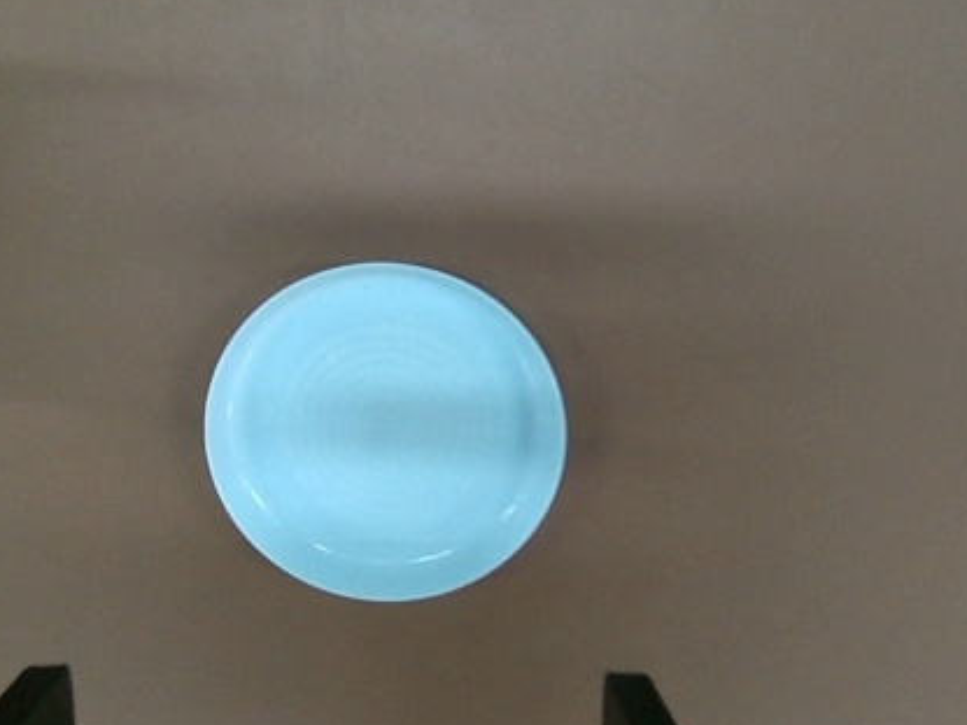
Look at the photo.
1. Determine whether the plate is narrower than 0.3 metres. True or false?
True
